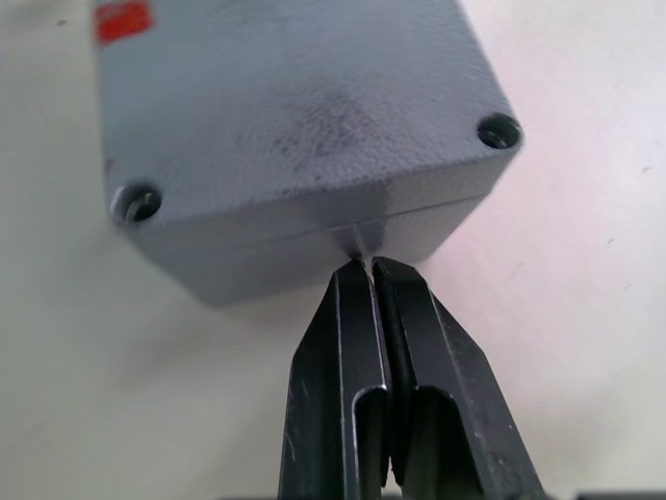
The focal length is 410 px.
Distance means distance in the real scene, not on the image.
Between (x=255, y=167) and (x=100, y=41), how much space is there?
46 mm

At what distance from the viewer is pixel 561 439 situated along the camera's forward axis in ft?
0.371

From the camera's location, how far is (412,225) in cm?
9.1

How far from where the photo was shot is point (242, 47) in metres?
0.081

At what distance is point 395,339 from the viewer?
0.069 metres

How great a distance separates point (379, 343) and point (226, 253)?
3.6 cm

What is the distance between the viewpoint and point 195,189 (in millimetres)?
70

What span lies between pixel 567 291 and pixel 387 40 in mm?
98

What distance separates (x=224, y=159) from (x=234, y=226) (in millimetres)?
12

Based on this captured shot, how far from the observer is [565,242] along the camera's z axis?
5.29 inches

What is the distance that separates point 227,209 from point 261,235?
0.040 feet

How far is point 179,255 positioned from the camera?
0.079 meters

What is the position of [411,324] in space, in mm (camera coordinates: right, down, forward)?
(14, 13, 70)

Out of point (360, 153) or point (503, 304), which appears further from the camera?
point (503, 304)

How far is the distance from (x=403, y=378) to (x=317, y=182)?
0.034 metres

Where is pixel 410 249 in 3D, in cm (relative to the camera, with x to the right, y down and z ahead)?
(2.1, 0.1, 10.8)

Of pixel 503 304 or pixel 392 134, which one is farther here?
pixel 503 304

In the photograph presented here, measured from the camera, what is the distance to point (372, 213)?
8.0cm

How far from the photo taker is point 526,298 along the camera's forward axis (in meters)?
0.127

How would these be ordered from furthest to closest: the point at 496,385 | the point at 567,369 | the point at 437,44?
the point at 567,369, the point at 437,44, the point at 496,385

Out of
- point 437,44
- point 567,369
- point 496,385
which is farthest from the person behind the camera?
point 567,369

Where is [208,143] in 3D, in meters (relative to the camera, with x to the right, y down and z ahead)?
(-0.022, -0.019, 0.073)

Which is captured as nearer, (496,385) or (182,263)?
(496,385)
